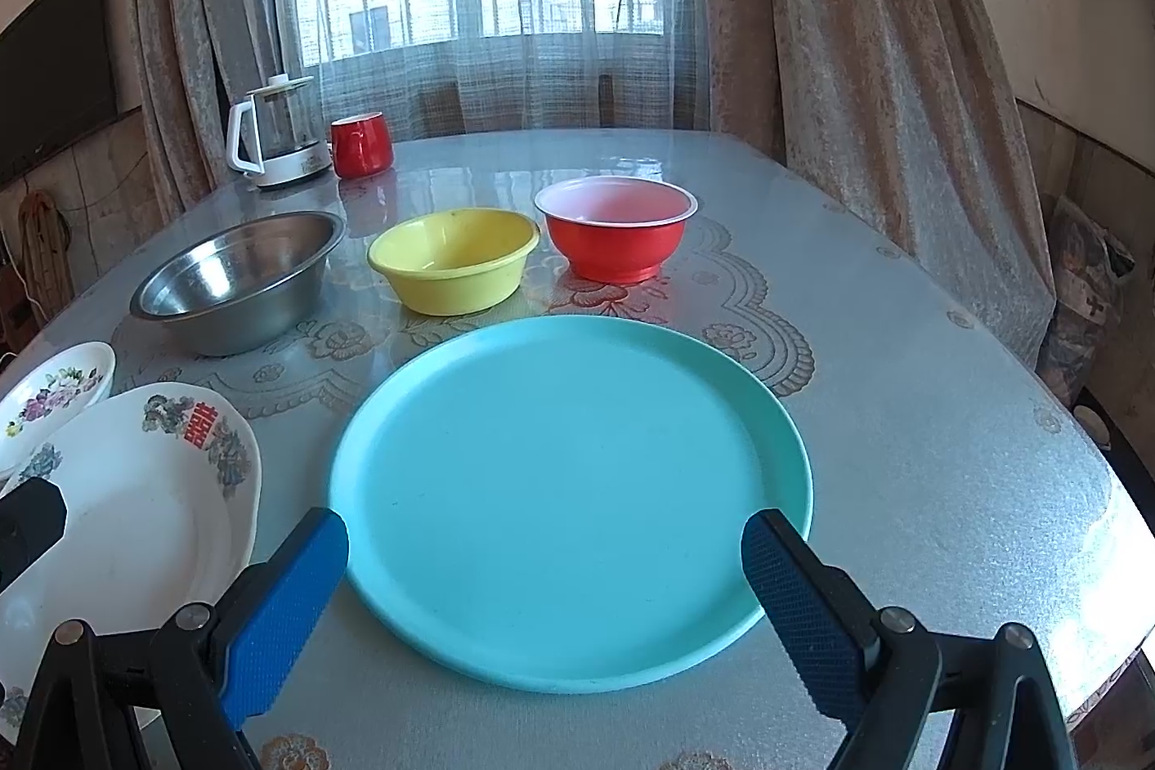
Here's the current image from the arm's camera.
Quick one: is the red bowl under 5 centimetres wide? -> no
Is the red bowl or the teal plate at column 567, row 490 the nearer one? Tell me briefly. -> The teal plate, it seems.
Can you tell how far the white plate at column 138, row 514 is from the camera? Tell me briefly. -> Depth: 17.8 centimetres.
